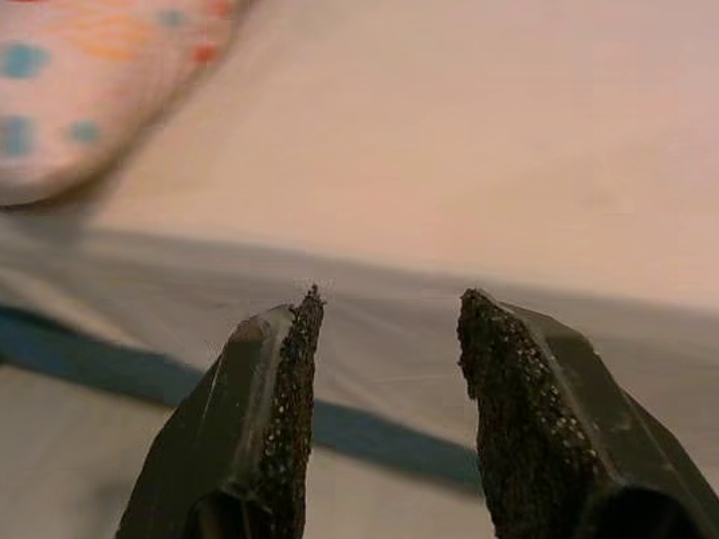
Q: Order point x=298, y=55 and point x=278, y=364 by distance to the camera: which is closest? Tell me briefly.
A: Point x=278, y=364 is closer to the camera.
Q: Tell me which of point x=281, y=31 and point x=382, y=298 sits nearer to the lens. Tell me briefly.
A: Point x=382, y=298, it seems.
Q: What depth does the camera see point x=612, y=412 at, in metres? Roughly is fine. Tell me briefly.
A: Roughly 0.07 meters from the viewpoint.
